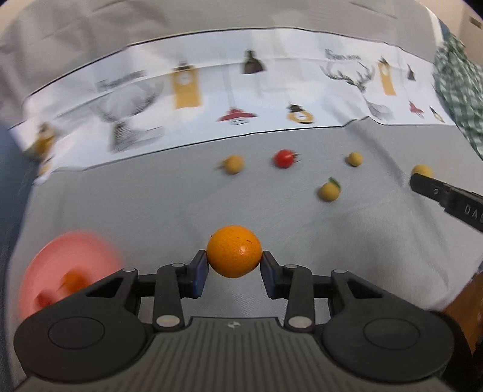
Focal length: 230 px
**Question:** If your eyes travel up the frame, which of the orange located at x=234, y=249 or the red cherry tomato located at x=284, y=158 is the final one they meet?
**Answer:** the red cherry tomato

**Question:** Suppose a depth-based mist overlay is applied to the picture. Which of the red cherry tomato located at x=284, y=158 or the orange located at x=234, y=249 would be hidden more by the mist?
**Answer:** the red cherry tomato

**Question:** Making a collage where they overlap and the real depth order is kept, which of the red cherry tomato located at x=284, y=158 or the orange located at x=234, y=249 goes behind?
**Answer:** the red cherry tomato

